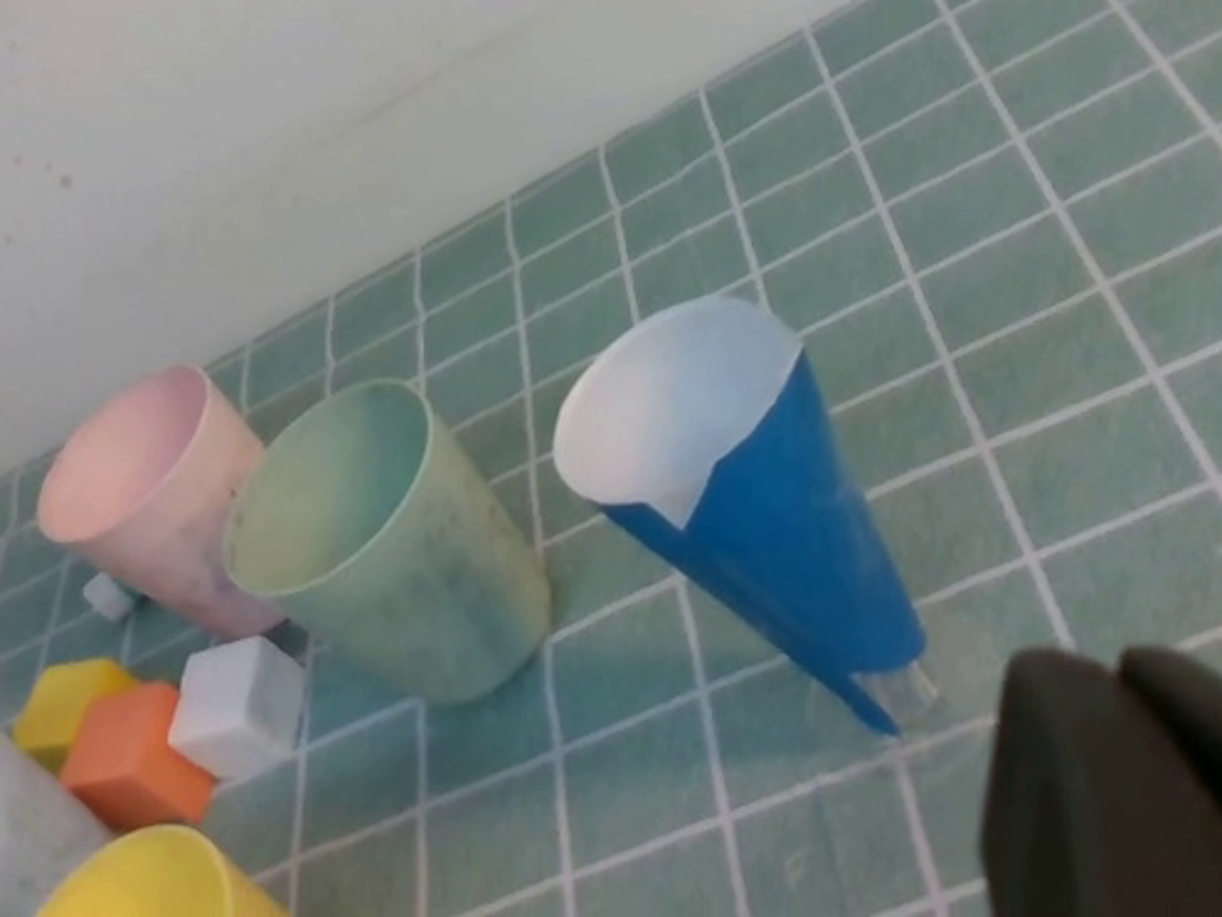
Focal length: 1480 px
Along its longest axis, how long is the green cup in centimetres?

10.7 cm

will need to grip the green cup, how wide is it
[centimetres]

7.1 cm

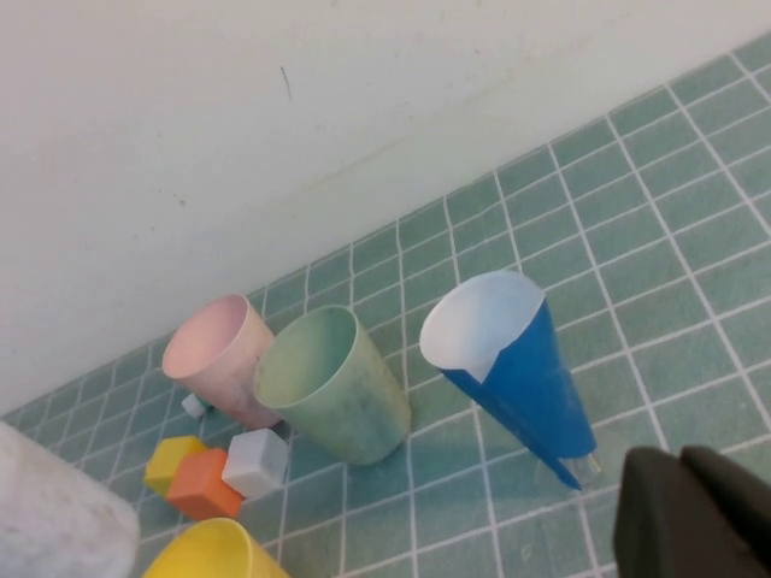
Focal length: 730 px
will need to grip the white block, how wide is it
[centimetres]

4.1 cm

